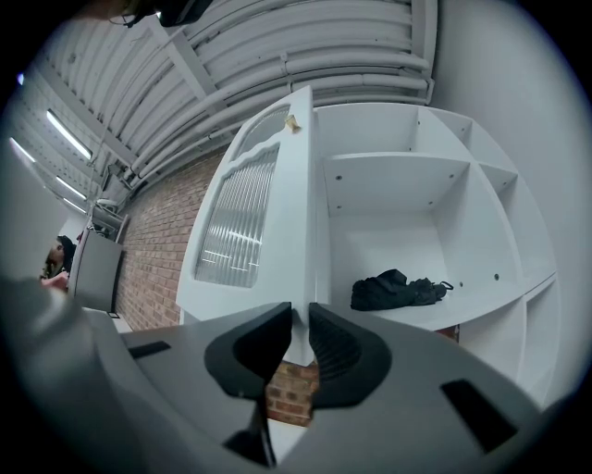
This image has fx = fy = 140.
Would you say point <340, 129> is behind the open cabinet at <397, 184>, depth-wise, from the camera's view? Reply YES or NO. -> YES.
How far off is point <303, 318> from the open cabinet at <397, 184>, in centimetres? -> 38.1 centimetres.
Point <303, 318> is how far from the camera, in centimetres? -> 11.0 centimetres.
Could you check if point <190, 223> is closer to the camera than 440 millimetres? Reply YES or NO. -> NO.
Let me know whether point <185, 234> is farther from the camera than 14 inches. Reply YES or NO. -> YES.
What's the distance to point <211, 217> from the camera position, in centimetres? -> 26.8 centimetres.
